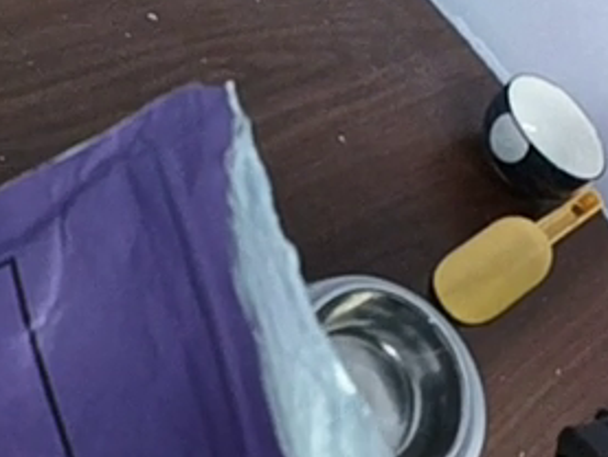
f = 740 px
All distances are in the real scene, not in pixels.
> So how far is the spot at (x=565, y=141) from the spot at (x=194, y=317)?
It comes to 0.582 m.
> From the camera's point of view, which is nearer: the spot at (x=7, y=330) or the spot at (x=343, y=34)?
I'd say the spot at (x=7, y=330).
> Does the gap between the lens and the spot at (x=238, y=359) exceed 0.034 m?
yep
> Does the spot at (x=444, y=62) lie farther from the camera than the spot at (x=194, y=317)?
yep
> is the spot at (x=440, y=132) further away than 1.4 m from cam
nope
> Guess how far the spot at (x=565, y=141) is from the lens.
Close to 0.611 m.
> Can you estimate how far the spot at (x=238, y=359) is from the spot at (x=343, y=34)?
Roughly 0.589 m in a straight line.
